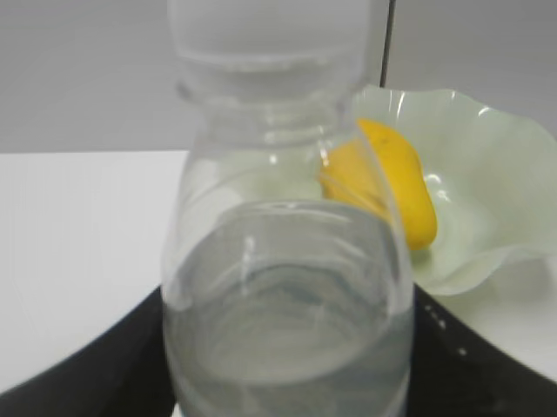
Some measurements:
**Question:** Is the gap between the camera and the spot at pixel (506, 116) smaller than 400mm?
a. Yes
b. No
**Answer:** a

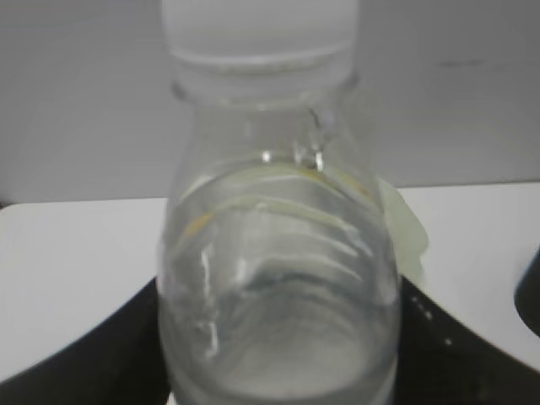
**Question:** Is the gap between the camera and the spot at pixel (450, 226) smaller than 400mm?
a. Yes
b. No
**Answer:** b

